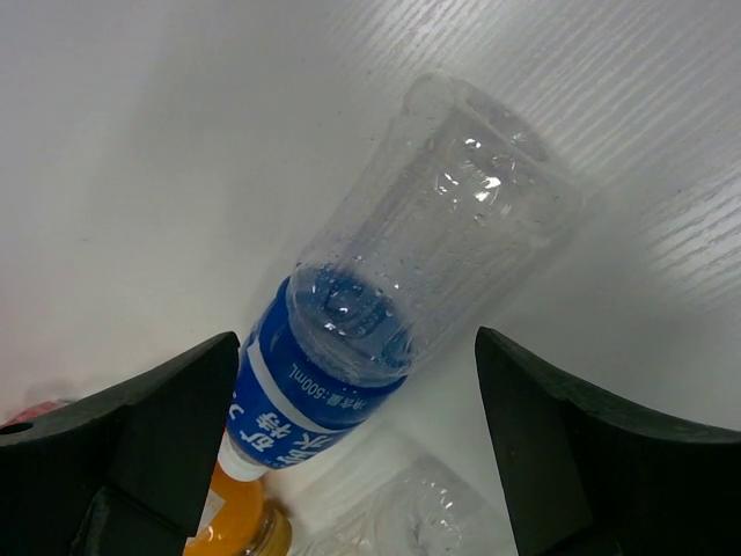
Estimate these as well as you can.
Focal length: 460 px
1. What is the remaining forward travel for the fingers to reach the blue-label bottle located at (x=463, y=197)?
6.5 centimeters.
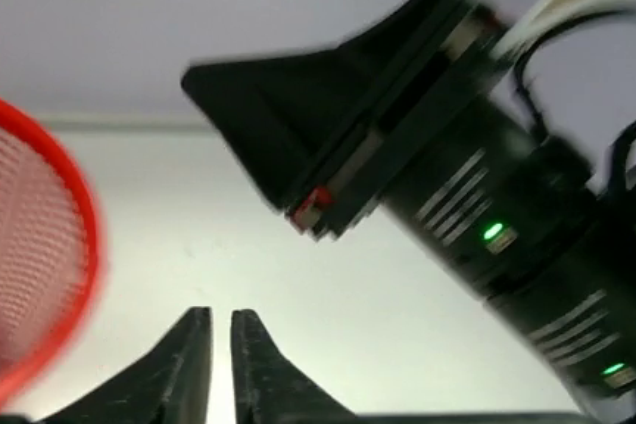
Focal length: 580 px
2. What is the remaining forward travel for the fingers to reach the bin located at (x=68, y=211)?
18.2 centimeters.
